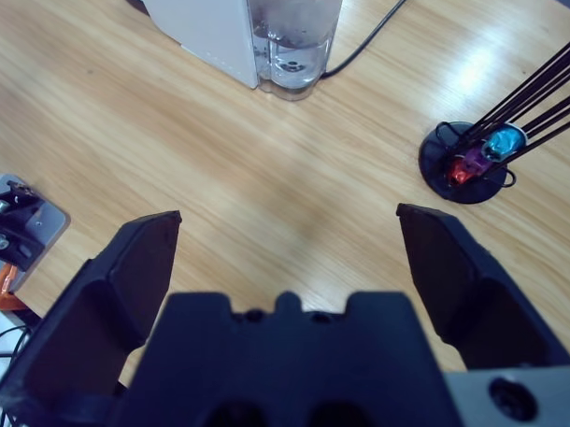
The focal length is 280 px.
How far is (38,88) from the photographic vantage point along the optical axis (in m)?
0.384

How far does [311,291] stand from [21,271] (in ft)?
1.107

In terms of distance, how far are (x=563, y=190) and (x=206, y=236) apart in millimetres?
462

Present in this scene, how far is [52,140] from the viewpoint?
36.4 centimetres

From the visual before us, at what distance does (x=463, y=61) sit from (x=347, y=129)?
201 mm

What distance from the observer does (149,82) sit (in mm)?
386

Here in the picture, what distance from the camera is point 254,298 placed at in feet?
1.045

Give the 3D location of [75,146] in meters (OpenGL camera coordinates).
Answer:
(-0.272, 0.087, -0.363)

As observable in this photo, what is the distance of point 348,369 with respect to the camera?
0.044m

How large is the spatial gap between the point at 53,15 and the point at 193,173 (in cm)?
34.4

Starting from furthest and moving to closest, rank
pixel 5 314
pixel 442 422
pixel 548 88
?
pixel 5 314 → pixel 548 88 → pixel 442 422

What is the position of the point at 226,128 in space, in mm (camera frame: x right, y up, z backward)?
(-77, 112, -371)

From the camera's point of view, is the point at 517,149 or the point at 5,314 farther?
the point at 5,314

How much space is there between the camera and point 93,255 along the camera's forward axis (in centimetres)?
32.9

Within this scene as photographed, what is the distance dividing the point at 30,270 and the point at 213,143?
0.264 meters

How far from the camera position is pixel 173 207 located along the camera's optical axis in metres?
0.345

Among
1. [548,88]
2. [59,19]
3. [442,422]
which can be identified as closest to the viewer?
[442,422]

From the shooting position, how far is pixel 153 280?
0.093 m

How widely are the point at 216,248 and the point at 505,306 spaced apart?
30.1cm

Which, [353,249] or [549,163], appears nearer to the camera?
[353,249]

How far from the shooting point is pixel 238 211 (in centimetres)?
34.4

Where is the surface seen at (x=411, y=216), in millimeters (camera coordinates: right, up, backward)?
(49, -1, -107)

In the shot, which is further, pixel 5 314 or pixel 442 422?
pixel 5 314
